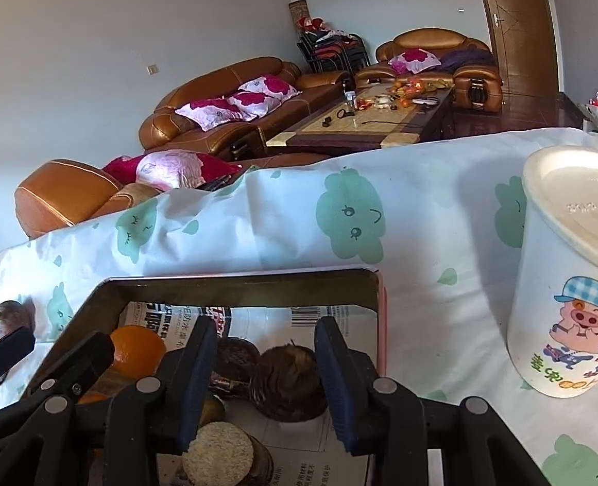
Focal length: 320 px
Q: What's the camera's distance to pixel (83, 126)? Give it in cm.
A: 193.0 cm
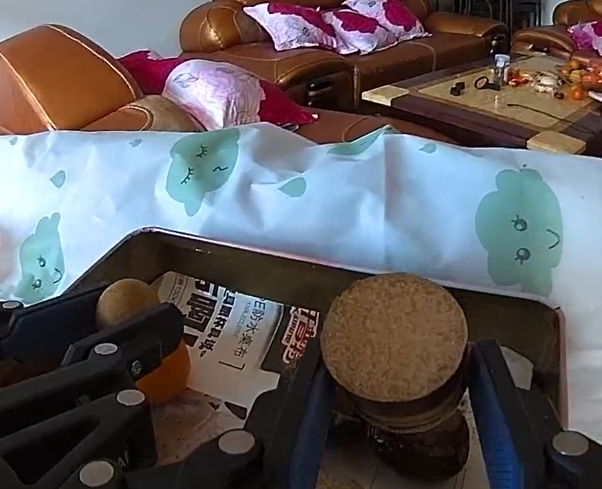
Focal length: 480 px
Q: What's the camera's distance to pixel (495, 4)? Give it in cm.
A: 331.5 cm
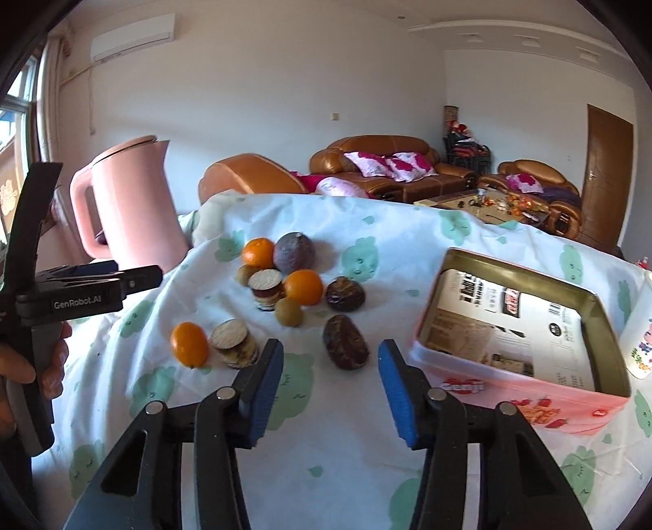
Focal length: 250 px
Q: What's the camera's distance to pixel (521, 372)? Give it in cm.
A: 15.4 cm
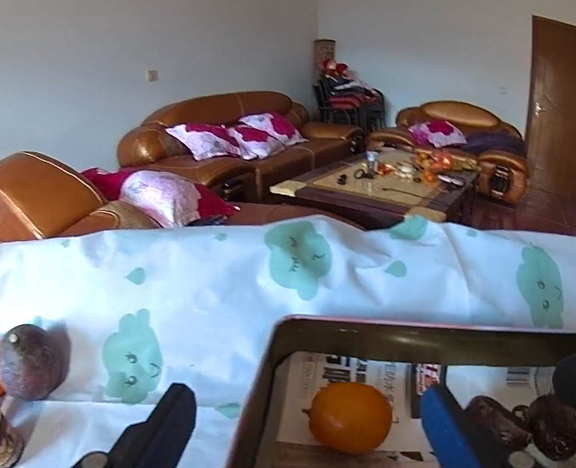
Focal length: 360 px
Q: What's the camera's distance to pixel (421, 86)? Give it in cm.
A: 384.5 cm
